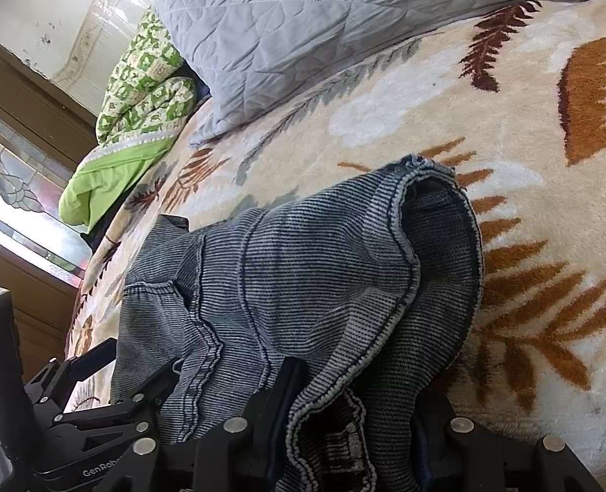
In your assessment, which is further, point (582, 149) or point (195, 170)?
point (195, 170)

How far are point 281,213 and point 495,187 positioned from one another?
101 mm

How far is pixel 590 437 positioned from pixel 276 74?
37.9cm

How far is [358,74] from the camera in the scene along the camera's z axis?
27.1 centimetres

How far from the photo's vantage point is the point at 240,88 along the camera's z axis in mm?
330

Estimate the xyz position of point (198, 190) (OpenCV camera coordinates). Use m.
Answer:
(-0.128, -0.069, 0.366)

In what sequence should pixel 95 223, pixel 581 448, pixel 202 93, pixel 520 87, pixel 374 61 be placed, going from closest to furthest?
1. pixel 581 448
2. pixel 520 87
3. pixel 374 61
4. pixel 202 93
5. pixel 95 223

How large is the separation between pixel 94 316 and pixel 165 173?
28.7 centimetres

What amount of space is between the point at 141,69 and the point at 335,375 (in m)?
0.66

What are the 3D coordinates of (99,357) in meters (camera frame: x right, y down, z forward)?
(-0.180, 0.087, 0.217)

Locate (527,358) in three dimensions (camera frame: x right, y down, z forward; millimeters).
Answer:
(78, 38, 83)

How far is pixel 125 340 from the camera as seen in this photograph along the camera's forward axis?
19.4cm

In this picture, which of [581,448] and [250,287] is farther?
[250,287]

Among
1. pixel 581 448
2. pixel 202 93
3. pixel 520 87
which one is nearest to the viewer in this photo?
pixel 581 448

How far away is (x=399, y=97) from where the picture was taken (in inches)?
8.37

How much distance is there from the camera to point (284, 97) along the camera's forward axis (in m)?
0.34

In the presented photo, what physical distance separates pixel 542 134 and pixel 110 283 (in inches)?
23.18

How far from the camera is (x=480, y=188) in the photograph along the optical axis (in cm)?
13.3

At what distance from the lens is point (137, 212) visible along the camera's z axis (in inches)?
21.73

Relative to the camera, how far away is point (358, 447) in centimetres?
7.3

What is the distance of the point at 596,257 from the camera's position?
8.1 centimetres

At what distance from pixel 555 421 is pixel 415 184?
9.4 centimetres
